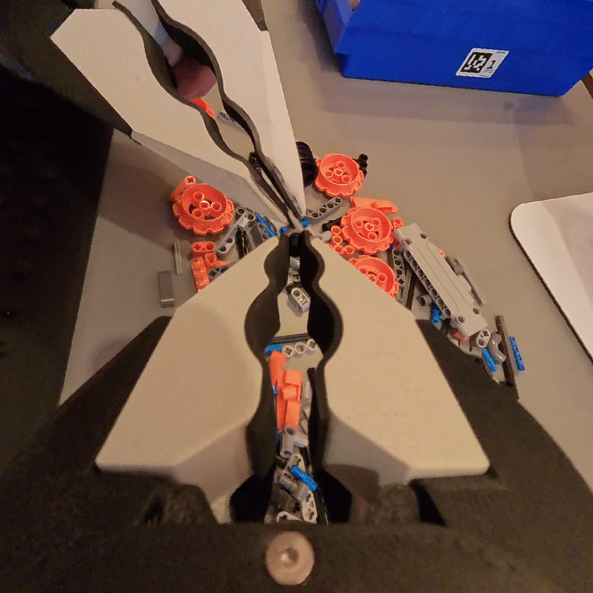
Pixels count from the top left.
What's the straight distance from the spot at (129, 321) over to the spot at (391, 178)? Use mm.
234 mm

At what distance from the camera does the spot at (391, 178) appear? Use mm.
338 mm

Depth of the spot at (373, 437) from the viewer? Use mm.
69 mm

